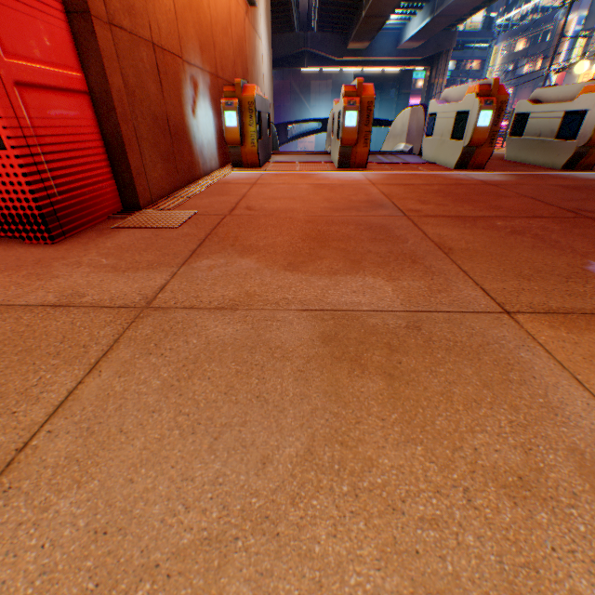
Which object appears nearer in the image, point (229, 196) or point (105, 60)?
point (105, 60)

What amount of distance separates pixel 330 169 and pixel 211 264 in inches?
157

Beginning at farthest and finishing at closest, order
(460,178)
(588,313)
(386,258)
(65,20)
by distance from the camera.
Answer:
(460,178)
(65,20)
(386,258)
(588,313)

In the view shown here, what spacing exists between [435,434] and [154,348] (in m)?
0.92

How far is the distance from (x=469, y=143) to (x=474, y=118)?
0.33m

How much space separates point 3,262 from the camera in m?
1.69

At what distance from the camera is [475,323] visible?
118 centimetres

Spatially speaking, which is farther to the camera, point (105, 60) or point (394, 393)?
point (105, 60)

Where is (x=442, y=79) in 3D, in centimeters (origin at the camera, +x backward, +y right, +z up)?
(-3400, 1652, 2492)

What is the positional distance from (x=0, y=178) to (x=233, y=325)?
180 cm

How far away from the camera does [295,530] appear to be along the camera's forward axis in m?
0.58

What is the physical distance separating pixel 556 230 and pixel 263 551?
2740 millimetres

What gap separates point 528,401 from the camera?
0.85m

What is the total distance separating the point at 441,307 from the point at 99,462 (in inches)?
50.1

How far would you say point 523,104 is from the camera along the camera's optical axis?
5754 mm

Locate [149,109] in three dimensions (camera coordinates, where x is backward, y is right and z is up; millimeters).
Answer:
(-2742, -1367, 1735)

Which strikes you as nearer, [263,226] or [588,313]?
[588,313]

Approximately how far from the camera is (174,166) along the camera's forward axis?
3275 millimetres

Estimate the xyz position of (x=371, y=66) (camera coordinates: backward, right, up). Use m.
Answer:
(-34.50, 8.57, 26.79)

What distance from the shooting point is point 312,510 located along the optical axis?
61 centimetres

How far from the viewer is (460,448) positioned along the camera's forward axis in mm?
723

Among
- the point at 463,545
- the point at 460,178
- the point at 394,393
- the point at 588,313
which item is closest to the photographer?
the point at 463,545

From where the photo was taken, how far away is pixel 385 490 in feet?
2.10
